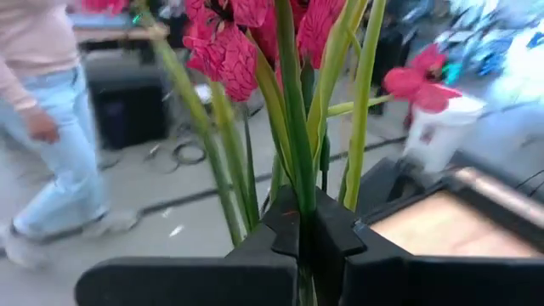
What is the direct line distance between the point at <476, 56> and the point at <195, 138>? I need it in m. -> 4.777
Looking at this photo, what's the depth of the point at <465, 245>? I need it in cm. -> 54.0
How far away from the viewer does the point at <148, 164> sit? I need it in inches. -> 83.6
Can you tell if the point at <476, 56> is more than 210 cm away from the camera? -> Yes
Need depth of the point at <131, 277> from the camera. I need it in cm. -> 3.5
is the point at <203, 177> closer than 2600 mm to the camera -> Yes
